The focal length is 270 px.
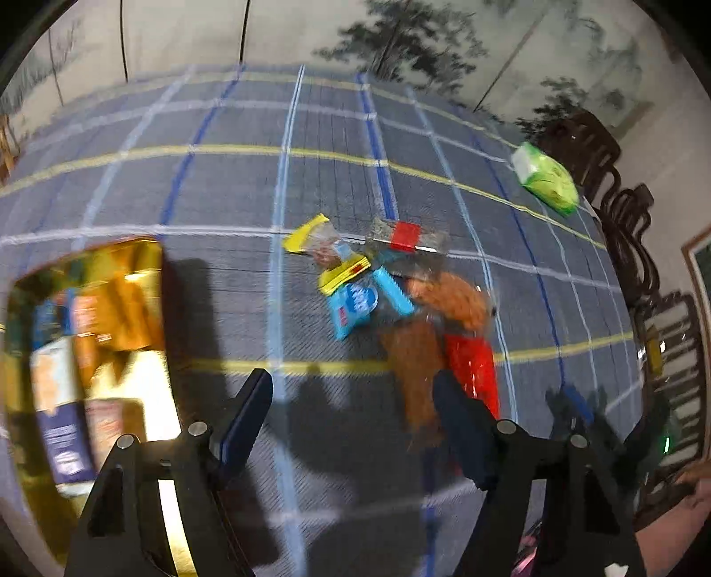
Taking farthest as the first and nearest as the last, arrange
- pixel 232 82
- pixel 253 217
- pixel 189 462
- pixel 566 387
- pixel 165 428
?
pixel 232 82, pixel 566 387, pixel 253 217, pixel 165 428, pixel 189 462

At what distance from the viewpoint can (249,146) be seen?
249 millimetres

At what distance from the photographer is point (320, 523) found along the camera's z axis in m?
0.145

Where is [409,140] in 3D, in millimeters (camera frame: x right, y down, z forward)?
(78, -224, 327)

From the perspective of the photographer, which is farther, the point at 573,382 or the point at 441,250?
the point at 573,382

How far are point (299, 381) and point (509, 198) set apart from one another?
15.19 inches

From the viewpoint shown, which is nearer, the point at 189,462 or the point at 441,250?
the point at 189,462

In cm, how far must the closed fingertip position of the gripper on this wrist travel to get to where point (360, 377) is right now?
6.7

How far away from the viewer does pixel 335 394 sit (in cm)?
18.5

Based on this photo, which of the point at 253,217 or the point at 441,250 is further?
the point at 253,217

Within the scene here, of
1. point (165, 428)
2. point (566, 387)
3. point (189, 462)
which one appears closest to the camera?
point (189, 462)

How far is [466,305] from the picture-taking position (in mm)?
219

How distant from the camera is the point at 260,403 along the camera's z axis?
0.096 m

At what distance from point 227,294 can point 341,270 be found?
8.8 cm

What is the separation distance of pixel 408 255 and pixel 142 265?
20.4 centimetres

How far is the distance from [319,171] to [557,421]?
0.386 meters

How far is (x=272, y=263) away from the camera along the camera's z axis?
20.7cm

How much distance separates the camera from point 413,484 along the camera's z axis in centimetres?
17.2

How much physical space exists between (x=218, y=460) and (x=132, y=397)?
14.1 cm

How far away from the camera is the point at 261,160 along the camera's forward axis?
24.4cm

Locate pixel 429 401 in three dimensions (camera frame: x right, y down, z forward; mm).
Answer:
(55, 72, 185)

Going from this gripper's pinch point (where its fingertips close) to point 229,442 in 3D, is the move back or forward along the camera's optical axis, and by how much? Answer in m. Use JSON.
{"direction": "back", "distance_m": 0.061}

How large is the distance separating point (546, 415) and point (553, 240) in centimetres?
27.8

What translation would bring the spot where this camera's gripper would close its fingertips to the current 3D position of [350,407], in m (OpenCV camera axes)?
(-0.002, 0.040, 0.054)

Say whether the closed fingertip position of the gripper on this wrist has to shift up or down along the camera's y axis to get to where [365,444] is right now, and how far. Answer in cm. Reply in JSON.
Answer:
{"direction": "down", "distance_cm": 6.7}

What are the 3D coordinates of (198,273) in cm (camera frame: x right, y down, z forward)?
(-12.1, -2.2, 18.7)

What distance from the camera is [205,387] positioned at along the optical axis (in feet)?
0.528
